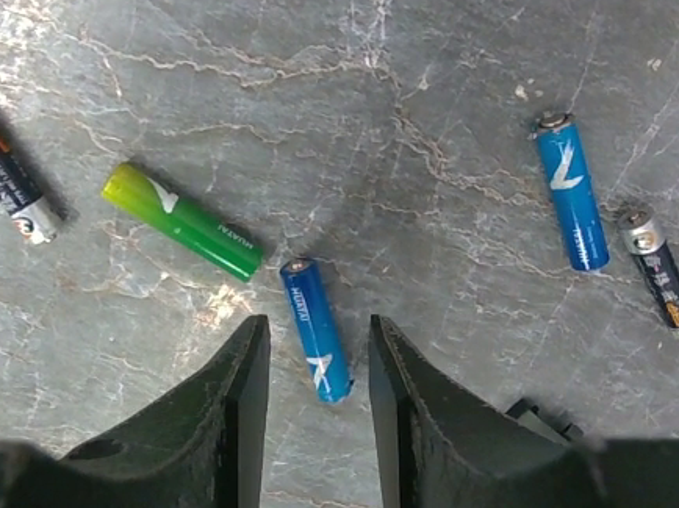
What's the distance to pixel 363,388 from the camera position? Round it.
Approx. 19 cm
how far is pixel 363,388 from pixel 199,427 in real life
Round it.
Approx. 11 cm
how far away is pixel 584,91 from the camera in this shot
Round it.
Approx. 16 cm
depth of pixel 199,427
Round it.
Approx. 8 cm
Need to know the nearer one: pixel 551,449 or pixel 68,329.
Pixel 551,449
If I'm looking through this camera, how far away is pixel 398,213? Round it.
Approx. 16 cm
